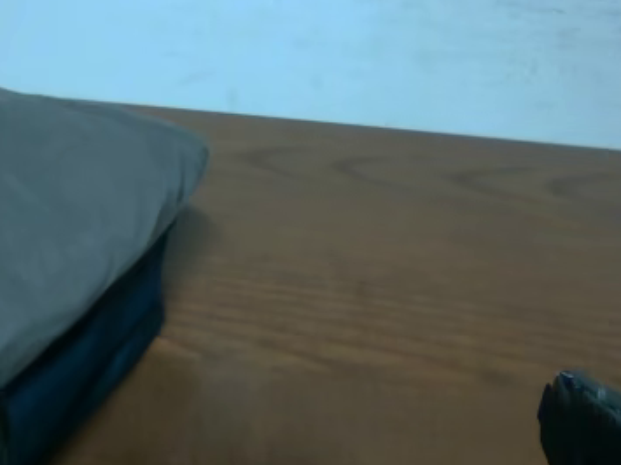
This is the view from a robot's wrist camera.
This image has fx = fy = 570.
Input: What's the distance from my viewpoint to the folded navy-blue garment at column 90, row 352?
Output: 9.6 inches
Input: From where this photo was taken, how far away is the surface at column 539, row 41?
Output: 22.2 inches
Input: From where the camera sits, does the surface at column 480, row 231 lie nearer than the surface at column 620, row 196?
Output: yes
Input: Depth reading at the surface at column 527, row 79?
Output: 23.0 inches
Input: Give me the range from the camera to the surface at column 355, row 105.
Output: 23.5 inches
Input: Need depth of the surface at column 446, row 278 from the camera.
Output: 16.0 inches
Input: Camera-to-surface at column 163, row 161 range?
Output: 12.0 inches
